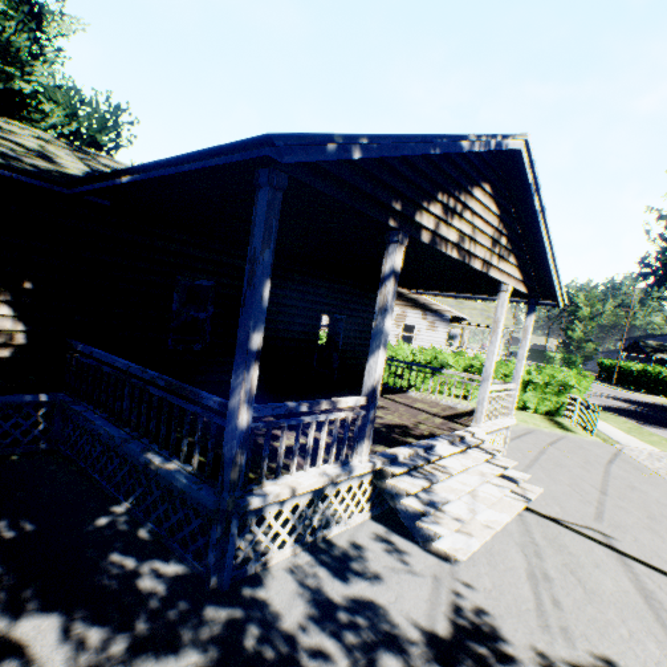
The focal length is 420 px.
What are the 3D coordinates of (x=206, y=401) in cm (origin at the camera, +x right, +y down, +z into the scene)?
(-147, 78, 472)

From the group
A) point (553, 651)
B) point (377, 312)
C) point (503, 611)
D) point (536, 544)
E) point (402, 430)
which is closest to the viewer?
point (553, 651)

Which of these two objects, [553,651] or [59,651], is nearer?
[59,651]

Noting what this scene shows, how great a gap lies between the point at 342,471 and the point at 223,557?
198cm

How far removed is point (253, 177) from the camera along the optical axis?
4.55m

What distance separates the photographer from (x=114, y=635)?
3590 mm

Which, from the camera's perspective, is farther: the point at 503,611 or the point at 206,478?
the point at 503,611

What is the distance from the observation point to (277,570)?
16.4 ft

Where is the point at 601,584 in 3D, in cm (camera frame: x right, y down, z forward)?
(379, 358, 604)

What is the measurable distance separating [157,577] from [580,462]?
41.5 feet

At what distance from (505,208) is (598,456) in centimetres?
958

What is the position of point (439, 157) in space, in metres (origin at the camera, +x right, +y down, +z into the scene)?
(1.57, -2.64, 6.72)

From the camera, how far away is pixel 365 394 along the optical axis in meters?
6.33

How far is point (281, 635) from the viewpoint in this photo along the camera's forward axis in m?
3.97

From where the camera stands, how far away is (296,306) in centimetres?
1195

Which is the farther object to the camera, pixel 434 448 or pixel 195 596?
pixel 434 448

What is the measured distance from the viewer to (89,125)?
107 ft

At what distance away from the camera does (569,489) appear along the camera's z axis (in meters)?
10.1

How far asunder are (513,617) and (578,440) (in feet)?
43.3

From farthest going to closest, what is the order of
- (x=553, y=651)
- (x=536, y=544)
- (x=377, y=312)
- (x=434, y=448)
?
(x=434, y=448) > (x=536, y=544) > (x=377, y=312) > (x=553, y=651)

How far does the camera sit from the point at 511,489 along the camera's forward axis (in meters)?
8.86

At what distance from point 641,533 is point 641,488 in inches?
145

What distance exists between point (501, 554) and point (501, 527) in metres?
1.07
